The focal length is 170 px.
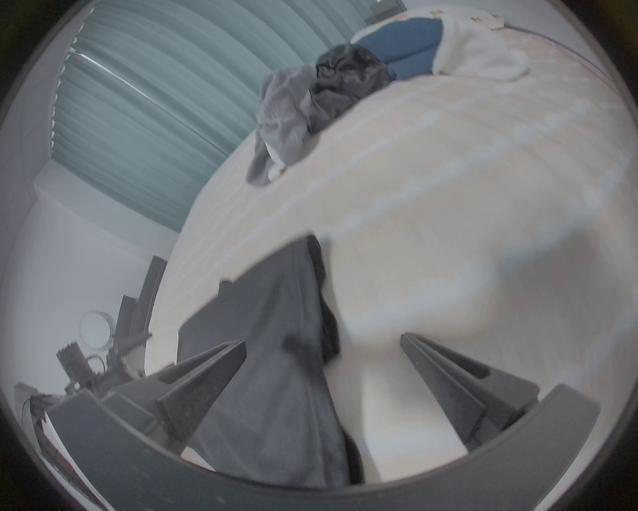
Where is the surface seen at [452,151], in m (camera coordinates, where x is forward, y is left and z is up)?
(0.102, -0.106, 0.083)

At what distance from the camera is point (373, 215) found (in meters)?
0.126

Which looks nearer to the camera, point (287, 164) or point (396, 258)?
point (396, 258)

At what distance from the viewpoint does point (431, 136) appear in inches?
4.68

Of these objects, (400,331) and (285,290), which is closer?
(400,331)

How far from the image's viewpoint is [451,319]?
0.072m

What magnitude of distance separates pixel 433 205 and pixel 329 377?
0.433 feet

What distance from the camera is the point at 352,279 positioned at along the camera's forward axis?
116mm

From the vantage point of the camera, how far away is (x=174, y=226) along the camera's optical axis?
2.000m

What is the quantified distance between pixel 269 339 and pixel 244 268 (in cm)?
11.7

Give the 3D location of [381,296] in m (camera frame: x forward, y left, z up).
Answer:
(0.100, -0.038, -0.025)

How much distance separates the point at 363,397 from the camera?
0.263 ft

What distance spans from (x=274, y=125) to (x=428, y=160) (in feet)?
0.713

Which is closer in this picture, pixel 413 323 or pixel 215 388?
pixel 215 388

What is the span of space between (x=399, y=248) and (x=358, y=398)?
95mm

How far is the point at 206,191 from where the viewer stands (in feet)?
3.054

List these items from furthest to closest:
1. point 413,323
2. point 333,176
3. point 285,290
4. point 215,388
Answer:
point 333,176, point 285,290, point 413,323, point 215,388

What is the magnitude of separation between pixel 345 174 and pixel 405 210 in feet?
0.272

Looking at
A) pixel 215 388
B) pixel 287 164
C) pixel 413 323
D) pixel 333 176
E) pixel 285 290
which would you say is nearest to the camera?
pixel 215 388

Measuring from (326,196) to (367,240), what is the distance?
2.91 inches

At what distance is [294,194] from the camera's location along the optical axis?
0.208 m

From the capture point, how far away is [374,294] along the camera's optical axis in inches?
4.07

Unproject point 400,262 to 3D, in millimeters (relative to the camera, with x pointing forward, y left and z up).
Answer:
(101, -51, -4)
